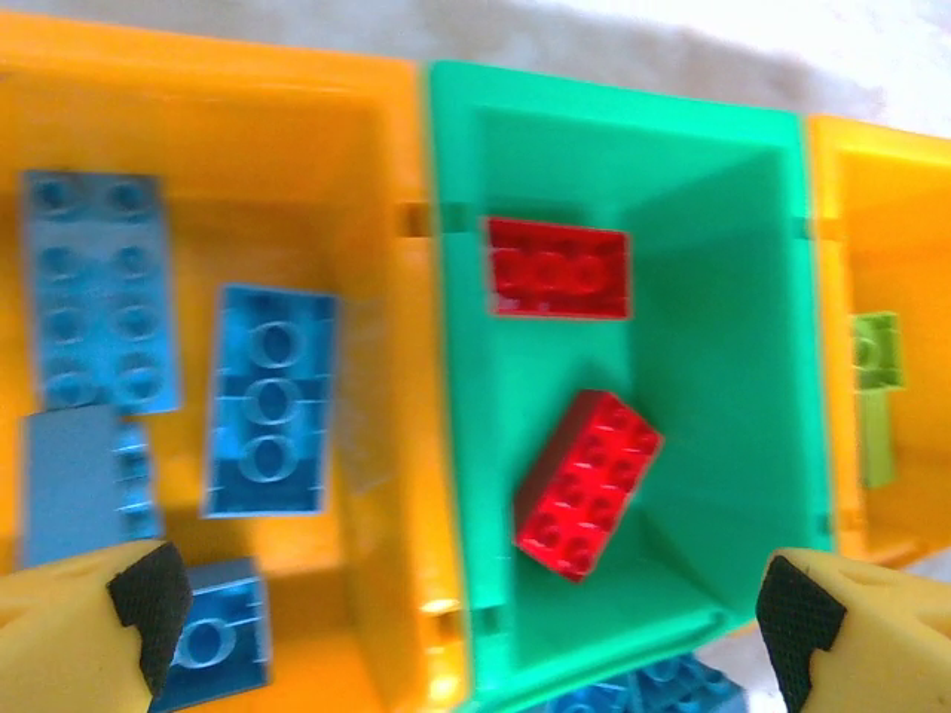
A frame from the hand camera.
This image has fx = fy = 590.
<question>In this photo, which edge of the red lego at (572, 498) faces toward the blue brick at (94, 226): right or left?
[A] left [B] right</question>
<answer>A</answer>
<question>If the red lego at (572, 498) is handed over to where the blue brick at (94, 226) sits, which way does it travel in the image, left or right?
[A] right [B] left</question>
<answer>B</answer>
<question>If you swept your eyes down from the top edge of the picture, which of the blue brick at (94, 226) or the red lego at (572, 498) would you come to first?
[A] the blue brick [B] the red lego</question>
<answer>A</answer>
